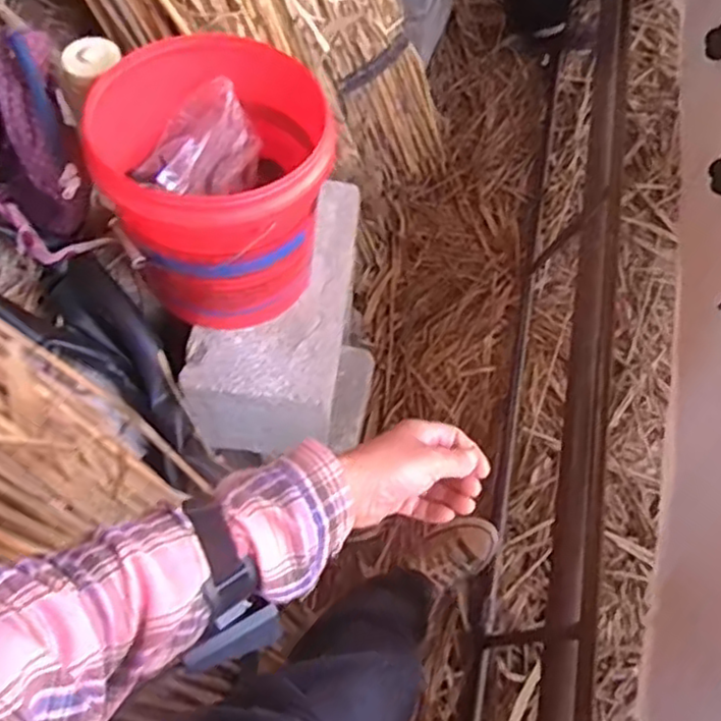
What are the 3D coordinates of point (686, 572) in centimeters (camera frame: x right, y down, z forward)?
(41.9, 27.3, 89.5)

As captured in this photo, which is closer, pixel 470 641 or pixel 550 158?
pixel 470 641

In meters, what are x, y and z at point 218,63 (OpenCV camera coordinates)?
(-0.178, -0.373, 0.876)

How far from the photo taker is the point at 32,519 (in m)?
0.635

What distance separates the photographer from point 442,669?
122.8 centimetres

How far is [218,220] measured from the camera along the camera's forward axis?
72.8cm

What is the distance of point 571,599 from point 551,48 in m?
1.612

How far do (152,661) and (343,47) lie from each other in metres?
1.297

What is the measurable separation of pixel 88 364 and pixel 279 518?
57.9 cm

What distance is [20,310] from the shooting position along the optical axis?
90.0 cm

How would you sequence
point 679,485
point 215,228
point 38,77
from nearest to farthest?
1. point 215,228
2. point 38,77
3. point 679,485

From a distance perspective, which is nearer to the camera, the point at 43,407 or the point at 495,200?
the point at 43,407

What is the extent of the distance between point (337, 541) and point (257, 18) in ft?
2.867

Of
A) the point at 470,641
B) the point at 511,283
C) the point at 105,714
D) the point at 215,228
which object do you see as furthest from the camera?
the point at 511,283

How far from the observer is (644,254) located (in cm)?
168.7

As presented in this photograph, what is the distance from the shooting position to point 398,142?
5.381ft

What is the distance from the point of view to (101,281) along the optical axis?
0.919 m

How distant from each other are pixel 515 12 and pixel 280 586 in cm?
195.7

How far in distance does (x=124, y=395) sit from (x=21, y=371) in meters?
0.353

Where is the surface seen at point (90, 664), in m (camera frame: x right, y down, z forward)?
(-0.138, 0.156, 0.357)

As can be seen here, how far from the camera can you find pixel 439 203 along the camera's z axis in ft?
5.664

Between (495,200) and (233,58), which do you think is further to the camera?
(495,200)

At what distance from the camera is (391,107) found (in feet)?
5.100
